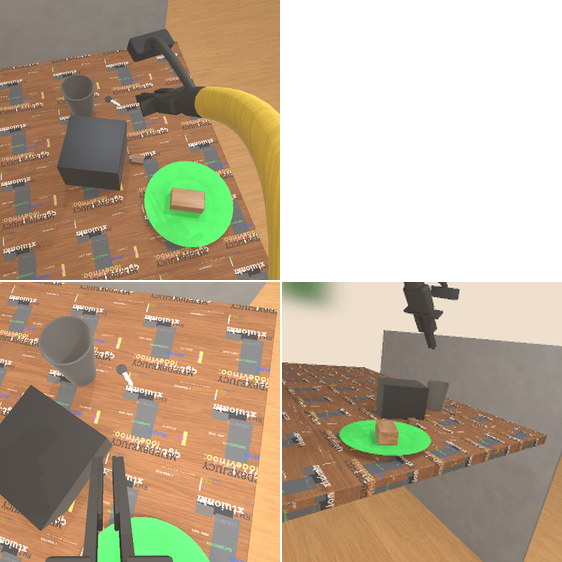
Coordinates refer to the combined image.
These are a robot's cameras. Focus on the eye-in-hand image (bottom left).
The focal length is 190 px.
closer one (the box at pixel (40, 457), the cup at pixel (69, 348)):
The box.
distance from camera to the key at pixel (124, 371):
35 cm.
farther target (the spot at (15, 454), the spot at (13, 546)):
The spot at (13, 546).
